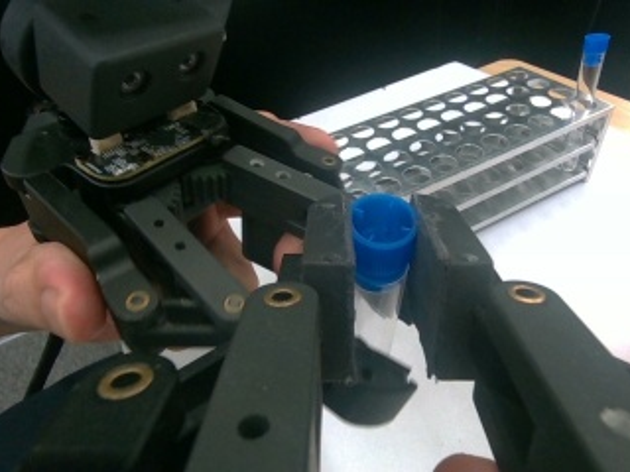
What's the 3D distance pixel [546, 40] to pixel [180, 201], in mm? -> The real-world distance between pixel [546, 40] and pixel [180, 201] is approximately 1484 mm.
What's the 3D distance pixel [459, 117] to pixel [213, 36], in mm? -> The real-world distance between pixel [459, 117] and pixel [213, 36] is approximately 238 mm.
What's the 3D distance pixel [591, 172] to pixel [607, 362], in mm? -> The real-world distance between pixel [591, 172] and pixel [607, 362] is approximately 372 mm.
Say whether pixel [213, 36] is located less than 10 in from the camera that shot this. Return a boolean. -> True
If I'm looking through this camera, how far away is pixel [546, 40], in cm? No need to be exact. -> The depth of pixel [546, 40] is 127 cm.
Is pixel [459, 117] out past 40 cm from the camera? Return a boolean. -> False
